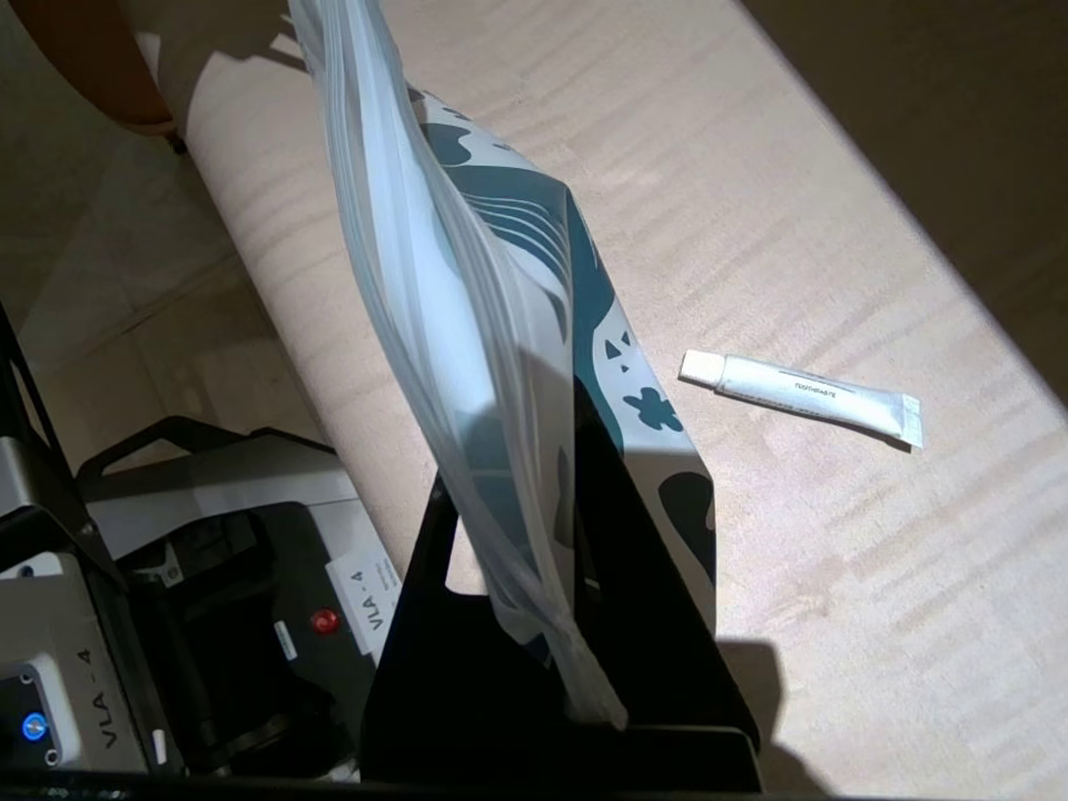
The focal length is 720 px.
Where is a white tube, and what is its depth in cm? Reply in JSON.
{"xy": [801, 397], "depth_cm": 22.7}
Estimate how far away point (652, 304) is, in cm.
25.0
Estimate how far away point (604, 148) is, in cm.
26.4
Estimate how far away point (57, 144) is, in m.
1.282
